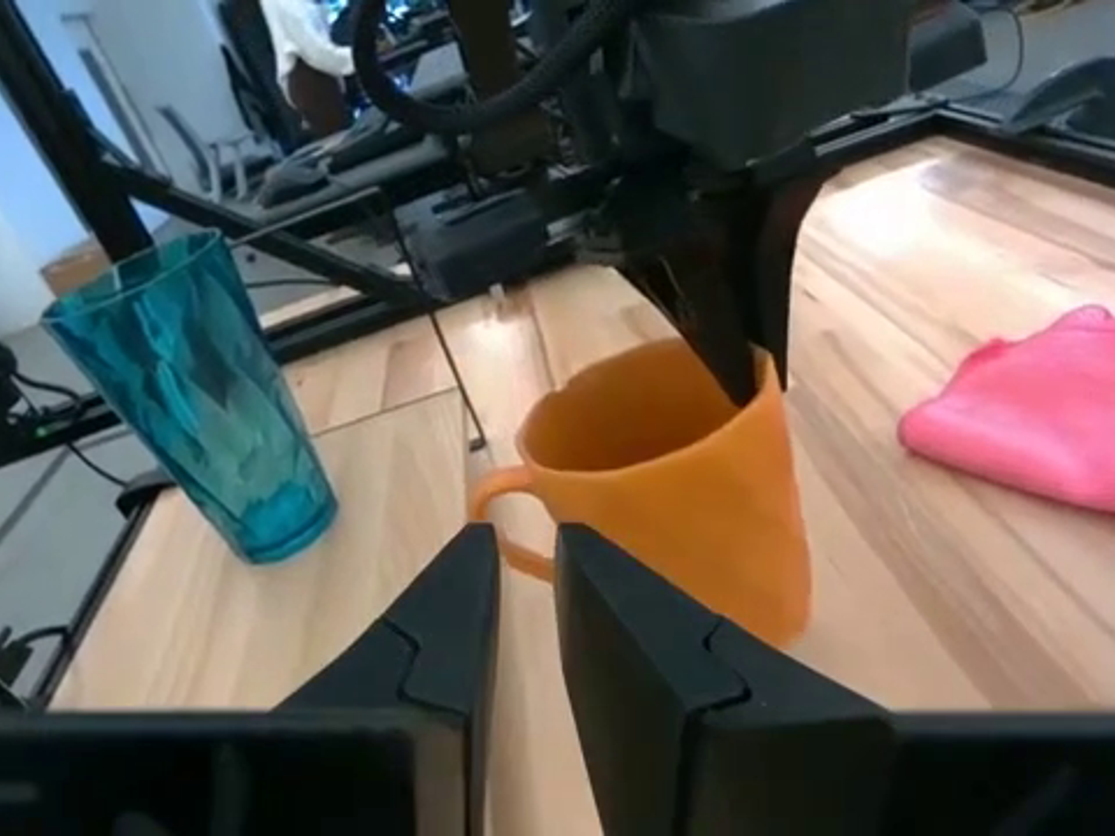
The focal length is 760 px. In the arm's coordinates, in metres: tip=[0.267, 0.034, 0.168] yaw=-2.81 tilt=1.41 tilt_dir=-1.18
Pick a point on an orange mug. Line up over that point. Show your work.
Orange mug: at (672, 500)
Where the gripper would land: below the image
Offset right in the image ≈ 0.028 m
Offset up in the image ≈ 0.100 m
Image right, in the arm's axes = (cos(yaw), sin(yaw)) = (cos(-2.81), sin(-2.81)) = (-0.946, -0.326)
Image up, in the arm's axes = (-sin(yaw), cos(yaw)) = (0.326, -0.946)
Move = offset right × image right + offset up × image up = 0.028 × (-0.946, -0.326) + 0.100 × (0.326, -0.946) = (0.006, -0.104) m
Goal = tip + move = (0.267, 0.034) + (0.006, -0.104) = (0.273, -0.070) m
Distance to move = √(0.006² + (-0.104)²) = 0.104 m
Lined up before the move (within 0.02 m)? 0.104 ≥ 0.02, so no
